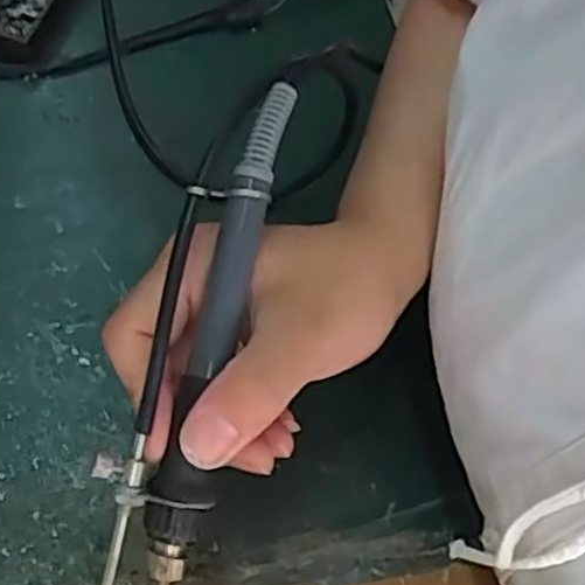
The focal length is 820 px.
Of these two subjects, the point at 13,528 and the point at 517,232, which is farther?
the point at 13,528

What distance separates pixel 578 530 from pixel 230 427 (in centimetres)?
10.0

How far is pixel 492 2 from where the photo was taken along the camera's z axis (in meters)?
0.27

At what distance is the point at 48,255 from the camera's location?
0.36 meters

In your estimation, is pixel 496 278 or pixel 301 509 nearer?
pixel 496 278

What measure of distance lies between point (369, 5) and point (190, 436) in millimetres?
312

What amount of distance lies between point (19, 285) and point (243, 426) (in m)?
0.16

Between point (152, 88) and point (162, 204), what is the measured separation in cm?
7.6

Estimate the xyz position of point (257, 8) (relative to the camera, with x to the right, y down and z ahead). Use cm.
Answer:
(-2.0, -14.2, 43.0)

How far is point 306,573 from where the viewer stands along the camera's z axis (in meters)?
0.31

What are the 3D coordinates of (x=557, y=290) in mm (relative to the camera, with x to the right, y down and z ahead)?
(72, 0, 244)

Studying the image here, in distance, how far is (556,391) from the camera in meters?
0.25

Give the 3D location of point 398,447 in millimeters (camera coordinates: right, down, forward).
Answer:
(43, 65, 343)

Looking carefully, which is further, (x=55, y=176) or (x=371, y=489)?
(x=55, y=176)

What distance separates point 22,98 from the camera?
0.39m

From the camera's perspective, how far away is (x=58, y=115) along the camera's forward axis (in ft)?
1.28

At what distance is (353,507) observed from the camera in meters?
0.33

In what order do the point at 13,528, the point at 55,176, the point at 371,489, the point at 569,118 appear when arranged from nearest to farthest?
the point at 569,118 < the point at 13,528 < the point at 371,489 < the point at 55,176

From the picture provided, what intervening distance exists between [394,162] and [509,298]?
3.29 inches

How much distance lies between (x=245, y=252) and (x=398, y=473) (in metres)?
0.13

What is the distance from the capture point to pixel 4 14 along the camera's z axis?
1.290ft

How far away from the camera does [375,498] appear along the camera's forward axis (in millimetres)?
335

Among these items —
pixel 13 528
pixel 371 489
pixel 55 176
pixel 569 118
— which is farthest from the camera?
pixel 55 176
